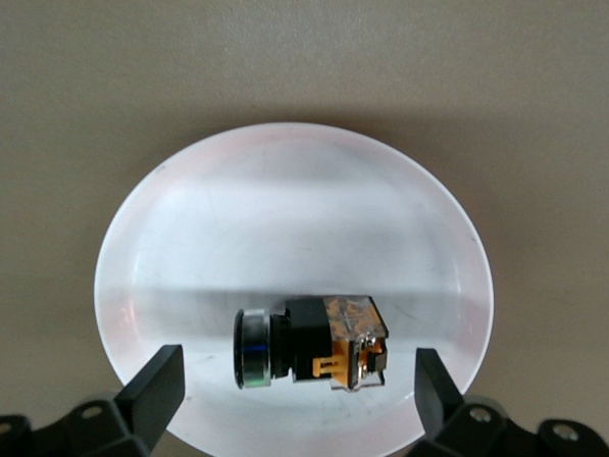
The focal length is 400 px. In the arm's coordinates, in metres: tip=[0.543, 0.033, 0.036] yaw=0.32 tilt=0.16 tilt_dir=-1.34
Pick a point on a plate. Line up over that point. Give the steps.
Plate: at (263, 214)
Spot straight below the gripper: (303, 352)
Offset right in the picture ~ -0.020 m
Offset up in the picture ~ 0.051 m
Picture right, in the arm's axes = (cos(yaw), sin(yaw)) = (cos(0.32), sin(0.32)) = (0.949, 0.315)
Picture up, in the arm's axes = (-sin(yaw), cos(yaw)) = (-0.315, 0.949)
Move = offset right * picture right + offset up * picture up = -0.020 * (0.949, 0.315) + 0.051 * (-0.315, 0.949) = (-0.035, 0.042) m
New position = tip + move = (0.543, 0.033) + (-0.035, 0.042) = (0.508, 0.075) m
Distance to move = sqrt((-0.035)**2 + 0.042**2) = 0.055 m
Lined up before moving (within 0.02 m)? 0.055 >= 0.02, so no
